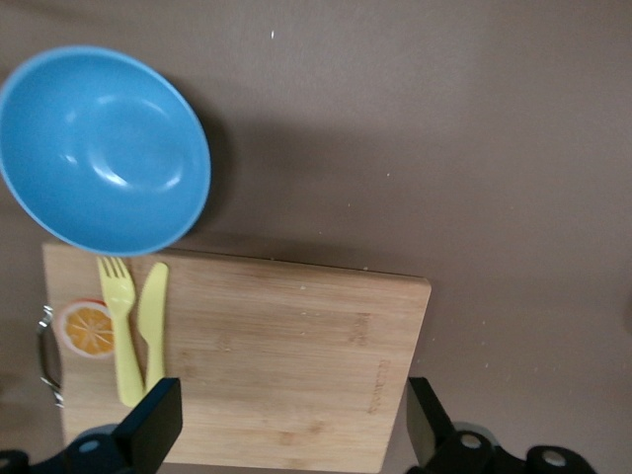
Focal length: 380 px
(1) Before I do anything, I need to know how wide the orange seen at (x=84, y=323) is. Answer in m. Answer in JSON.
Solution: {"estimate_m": 0.046}
